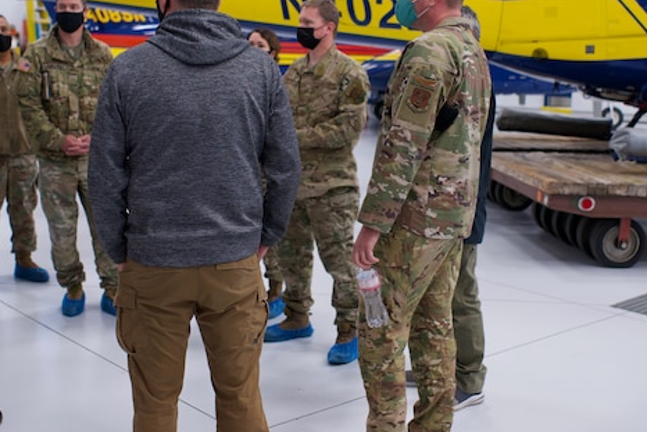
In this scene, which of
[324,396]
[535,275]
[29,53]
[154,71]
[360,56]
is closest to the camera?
[154,71]

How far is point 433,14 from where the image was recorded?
2.59 metres

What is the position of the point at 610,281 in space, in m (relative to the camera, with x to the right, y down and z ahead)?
(1.90, 0.43, 5.33)

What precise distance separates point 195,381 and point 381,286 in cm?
140

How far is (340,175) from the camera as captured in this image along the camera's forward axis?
12.5 ft

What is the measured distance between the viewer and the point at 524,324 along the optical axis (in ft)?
14.6

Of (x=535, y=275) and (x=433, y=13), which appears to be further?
(x=535, y=275)

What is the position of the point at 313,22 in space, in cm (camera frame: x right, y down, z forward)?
(-5, -92, 373)

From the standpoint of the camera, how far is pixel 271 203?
2.34 metres

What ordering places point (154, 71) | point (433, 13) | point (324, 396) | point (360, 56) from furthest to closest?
1. point (360, 56)
2. point (324, 396)
3. point (433, 13)
4. point (154, 71)

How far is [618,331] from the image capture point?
4.33 meters

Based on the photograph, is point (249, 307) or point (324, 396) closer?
point (249, 307)

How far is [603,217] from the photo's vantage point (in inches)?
216

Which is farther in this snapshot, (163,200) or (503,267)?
(503,267)

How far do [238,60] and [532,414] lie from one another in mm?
2024

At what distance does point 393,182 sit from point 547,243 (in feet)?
14.0

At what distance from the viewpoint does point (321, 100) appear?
3807 mm

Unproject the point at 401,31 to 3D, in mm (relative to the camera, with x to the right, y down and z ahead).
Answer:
(633, -1491, 6350)

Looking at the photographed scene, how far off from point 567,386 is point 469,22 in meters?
1.83

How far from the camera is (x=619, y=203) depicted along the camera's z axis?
5.37 metres

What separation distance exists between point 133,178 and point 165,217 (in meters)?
0.15

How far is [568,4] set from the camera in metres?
6.11

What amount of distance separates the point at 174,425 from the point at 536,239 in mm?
4770
